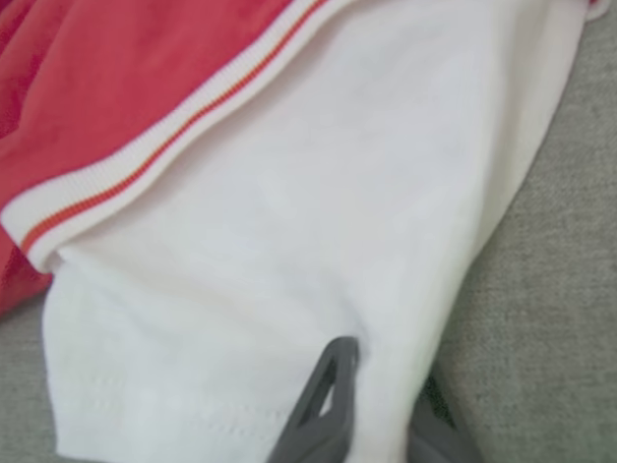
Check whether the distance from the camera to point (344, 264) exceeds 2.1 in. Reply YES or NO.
YES
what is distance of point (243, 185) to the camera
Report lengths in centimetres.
It's 12.4 cm away.
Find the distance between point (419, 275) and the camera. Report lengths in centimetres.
Approximately 9.1 cm.
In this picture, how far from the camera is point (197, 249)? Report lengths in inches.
I'd say 4.9 in.
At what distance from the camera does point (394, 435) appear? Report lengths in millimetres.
About 74 mm.
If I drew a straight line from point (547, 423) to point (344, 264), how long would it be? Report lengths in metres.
It's about 0.050 m.
